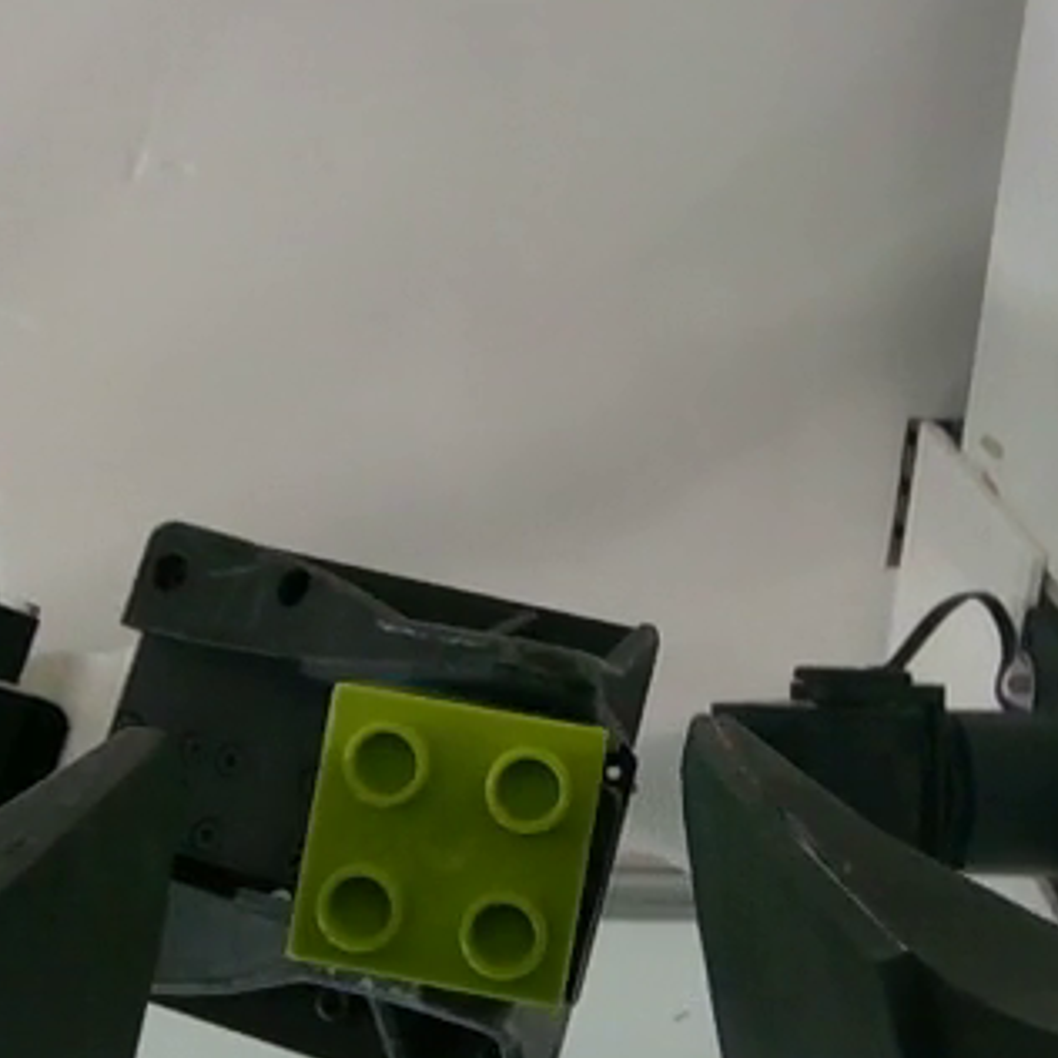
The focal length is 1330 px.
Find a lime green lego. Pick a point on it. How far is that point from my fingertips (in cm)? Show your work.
Where the fingertips would meet: at (428, 746), depth ≈ 14.9 cm
Lime green lego: at (450, 832), depth ≈ 14.7 cm
Ahead = object depth − fingertip depth = 14.7 − 14.9 = -0.2 cm
Right of the fingertips ≈ 0.2 cm
Down from the fingertips ≈ 0.9 cm
Straight-line distance = √(ahead² + right² + down²) = √((-0.2)² + 0.2² + 0.9²) = 0.9 cm
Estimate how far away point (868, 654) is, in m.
0.821
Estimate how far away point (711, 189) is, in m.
0.706
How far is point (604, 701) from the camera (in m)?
0.193
